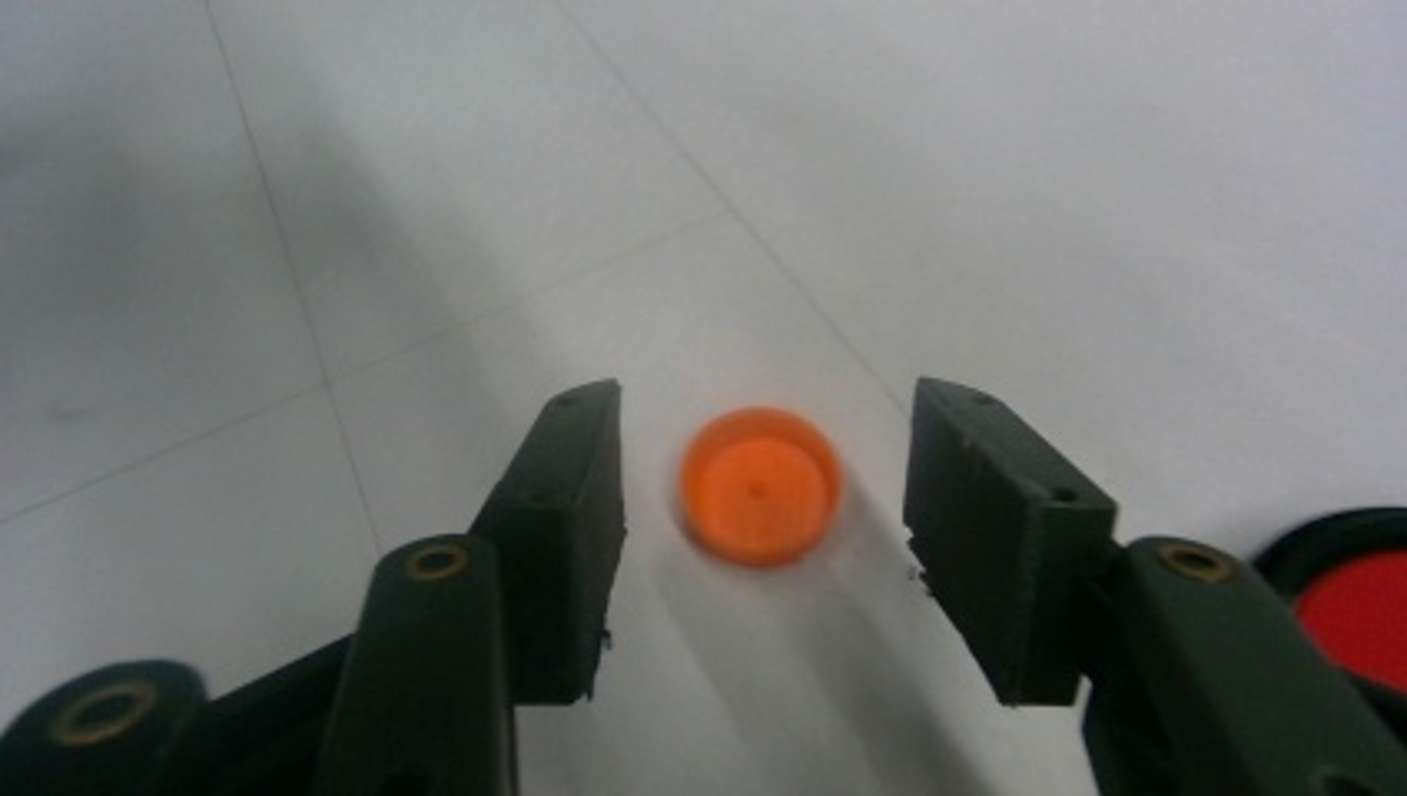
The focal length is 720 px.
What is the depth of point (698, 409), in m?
0.13
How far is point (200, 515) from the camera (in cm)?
12.6
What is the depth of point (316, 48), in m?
0.20
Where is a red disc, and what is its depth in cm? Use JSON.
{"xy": [1362, 611], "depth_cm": 9.5}
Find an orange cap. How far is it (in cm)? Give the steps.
Position in the image: (758, 489)
Endpoints: (678, 487), (841, 487)
Size in the image = 841 - 678 = 163 px
True size: about 2.7 cm
Depth = focal length * true size / size in the image = 720 * 2.7 / 163 = 11.9 cm
